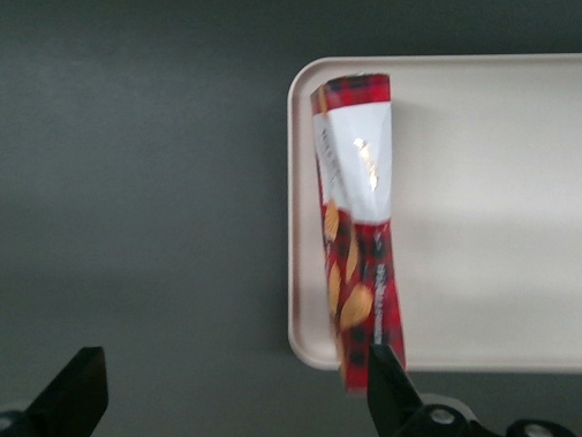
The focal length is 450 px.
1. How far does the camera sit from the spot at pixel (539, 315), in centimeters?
40.1 centimeters
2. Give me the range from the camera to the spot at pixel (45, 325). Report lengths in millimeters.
408 millimeters
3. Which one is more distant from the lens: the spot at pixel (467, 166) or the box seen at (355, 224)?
The spot at pixel (467, 166)
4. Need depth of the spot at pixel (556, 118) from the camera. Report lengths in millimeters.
375 millimeters
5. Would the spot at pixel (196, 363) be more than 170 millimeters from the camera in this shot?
Yes
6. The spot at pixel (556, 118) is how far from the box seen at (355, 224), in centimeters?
21.9 centimeters
